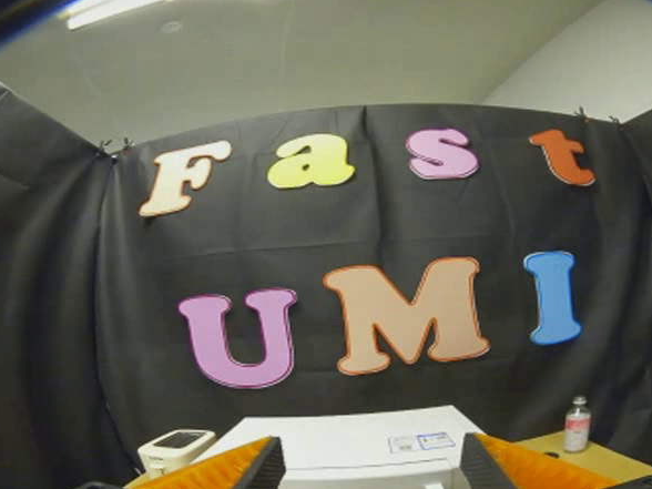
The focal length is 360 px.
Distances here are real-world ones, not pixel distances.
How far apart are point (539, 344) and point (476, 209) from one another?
0.382 metres

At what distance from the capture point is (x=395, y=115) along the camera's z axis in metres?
0.826

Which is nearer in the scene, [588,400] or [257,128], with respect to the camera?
[588,400]

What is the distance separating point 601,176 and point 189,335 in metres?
1.122

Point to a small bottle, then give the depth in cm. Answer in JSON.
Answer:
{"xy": [576, 424], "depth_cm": 47.9}

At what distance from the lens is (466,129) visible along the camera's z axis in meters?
0.802

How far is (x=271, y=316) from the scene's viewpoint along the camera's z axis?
0.742 meters

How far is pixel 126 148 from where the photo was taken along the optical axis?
89.0cm

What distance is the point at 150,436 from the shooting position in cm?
71.5

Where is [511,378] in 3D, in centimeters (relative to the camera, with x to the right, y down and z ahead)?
(41.9, 33.2, 66.3)

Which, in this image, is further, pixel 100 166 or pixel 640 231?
pixel 100 166

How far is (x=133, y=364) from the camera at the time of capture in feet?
2.487

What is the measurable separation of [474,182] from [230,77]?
1273mm

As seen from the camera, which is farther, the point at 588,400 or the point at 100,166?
the point at 100,166

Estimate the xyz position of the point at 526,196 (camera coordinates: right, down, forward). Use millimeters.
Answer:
(471, -151, 750)

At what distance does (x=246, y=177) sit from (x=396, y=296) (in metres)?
0.468

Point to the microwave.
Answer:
(357, 482)

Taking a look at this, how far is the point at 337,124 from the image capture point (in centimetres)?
83.8

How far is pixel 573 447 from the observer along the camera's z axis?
18.23 inches
